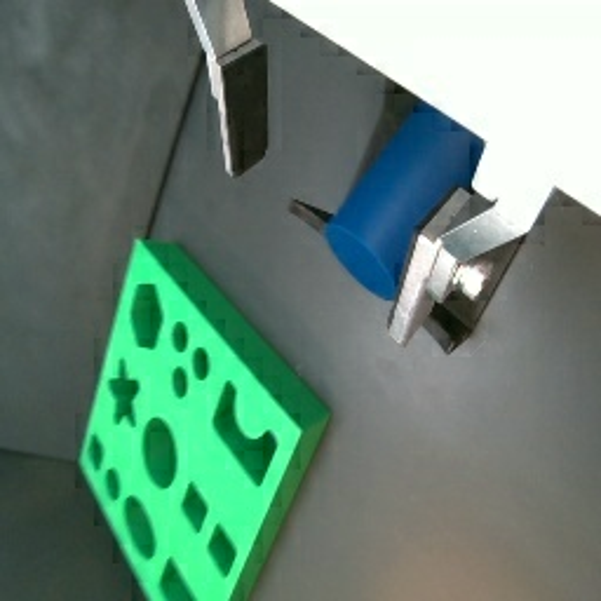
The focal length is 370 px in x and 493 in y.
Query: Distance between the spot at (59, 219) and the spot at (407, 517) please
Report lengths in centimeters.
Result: Approx. 42.0 centimeters
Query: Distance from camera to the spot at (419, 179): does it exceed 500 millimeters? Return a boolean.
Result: False
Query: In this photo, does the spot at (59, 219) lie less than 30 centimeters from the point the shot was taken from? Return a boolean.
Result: False
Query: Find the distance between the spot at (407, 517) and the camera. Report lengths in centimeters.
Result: Approx. 28.0 centimeters
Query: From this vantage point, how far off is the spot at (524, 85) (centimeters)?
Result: Approx. 6.3 centimeters
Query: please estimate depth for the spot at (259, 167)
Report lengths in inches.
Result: Approx. 13.8 inches
